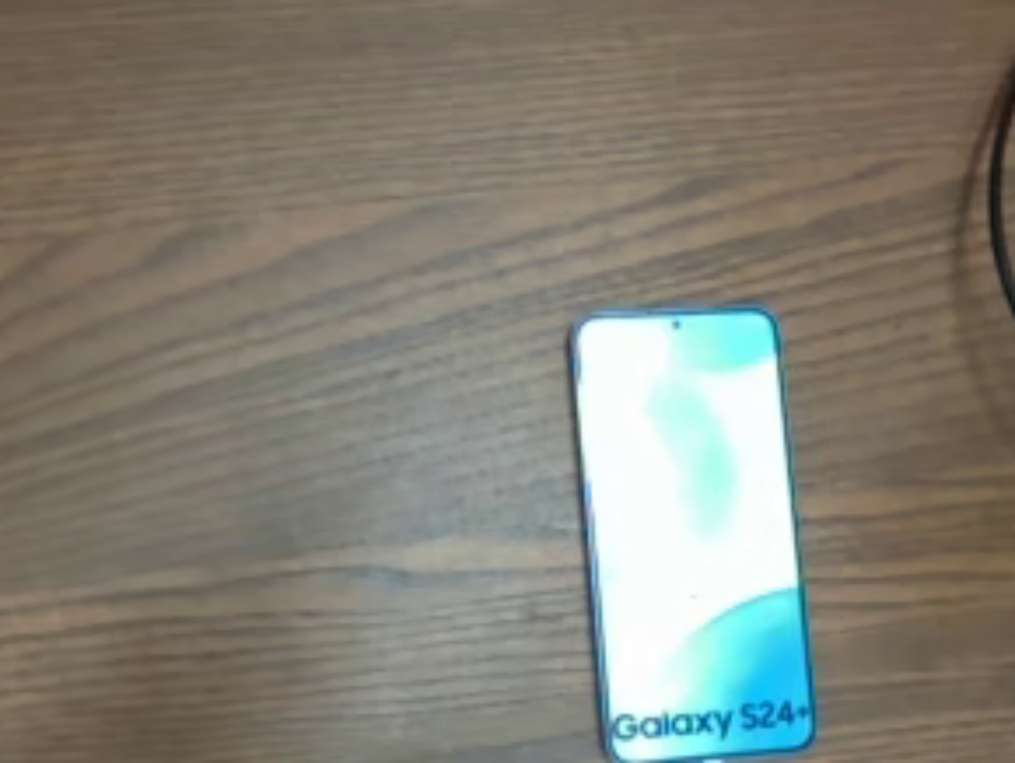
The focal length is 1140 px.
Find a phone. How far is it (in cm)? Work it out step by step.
Position in the image: (680, 379)
Edges: (673, 314), (713, 757)
Size in pixels = sqrt((713 - 673)**2 + (757 - 314)**2) = 445 px
Actual size ~ 15.6 cm
Distance from the camera = focal length * actual size / size in pixels = 1140 * 15.6 / 445 = 40.0 cm
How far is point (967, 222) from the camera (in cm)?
42.9
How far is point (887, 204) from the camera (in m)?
0.426
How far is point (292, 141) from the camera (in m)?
0.402
